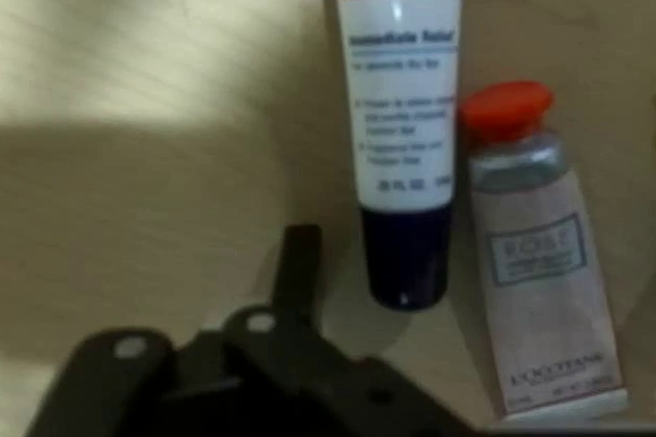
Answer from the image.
Prompt: Seen from the wrist camera, is moving the pink tube @ x=549, y=291 toward the white Aquaphor tube @ x=402, y=70 a move to the right or to the left?
Response: left

Prompt: Which way does the white Aquaphor tube @ x=402, y=70 have to go in the picture to reach the pink tube @ x=549, y=291? Up or down?
Response: down

Prompt: Does the pink tube @ x=549, y=291 span more than 1 cm in width? Reply YES or NO.
Response: YES

